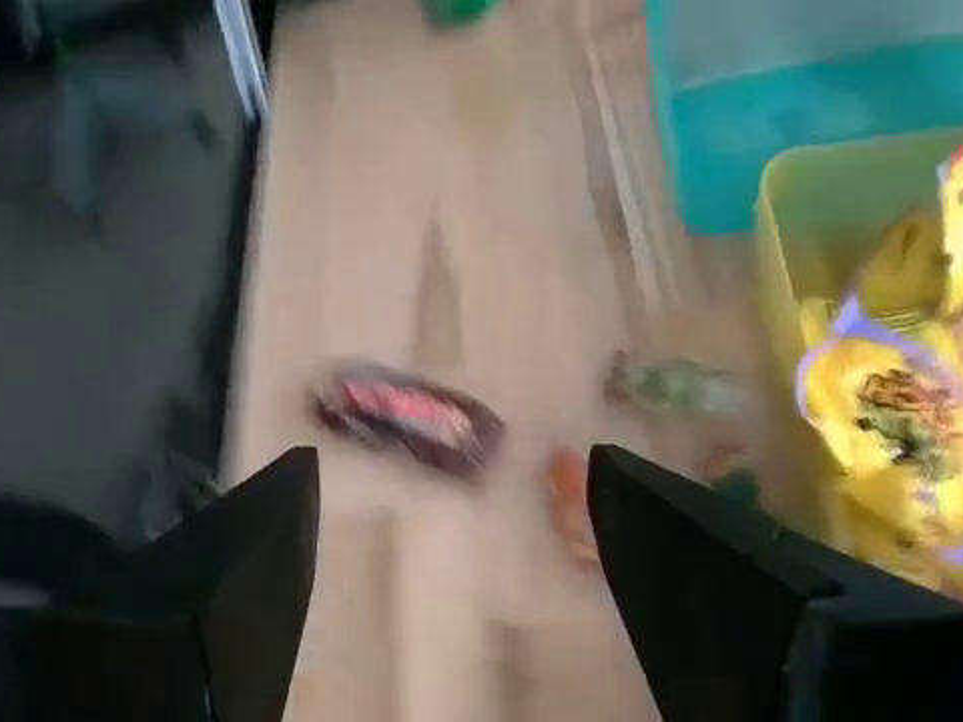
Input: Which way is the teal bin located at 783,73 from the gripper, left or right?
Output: Right
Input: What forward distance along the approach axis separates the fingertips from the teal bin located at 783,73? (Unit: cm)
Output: 30.8cm
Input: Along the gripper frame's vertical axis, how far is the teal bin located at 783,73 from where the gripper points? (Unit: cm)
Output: Up: 8.1cm
